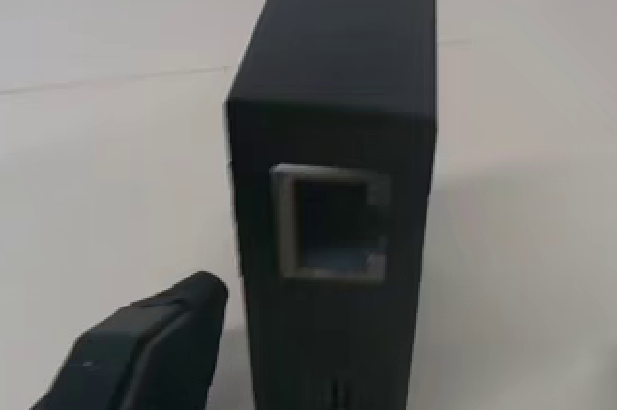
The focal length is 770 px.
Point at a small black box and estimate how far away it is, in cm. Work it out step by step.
Position in the image: (331, 105)
Endpoints: (235, 190), (426, 201)
Apparent span = sqrt((426 - 235)**2 + (201 - 190)**2) = 191 px
Physical span ~ 1.9 cm
Distance from the camera = focal length * physical span / apparent span = 770 * 1.9 / 191 = 7.7 cm
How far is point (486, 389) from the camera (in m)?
0.107
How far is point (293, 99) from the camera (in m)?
0.070
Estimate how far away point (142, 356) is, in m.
0.074
